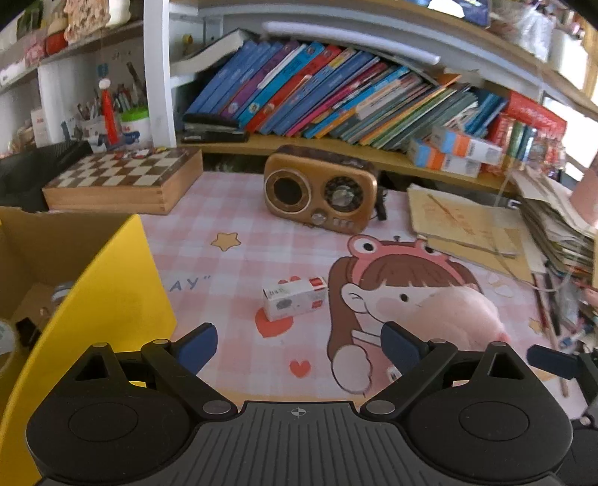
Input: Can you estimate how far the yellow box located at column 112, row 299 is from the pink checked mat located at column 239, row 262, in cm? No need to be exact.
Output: about 17 centimetres
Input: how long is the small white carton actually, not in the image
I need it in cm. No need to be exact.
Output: about 6 centimetres
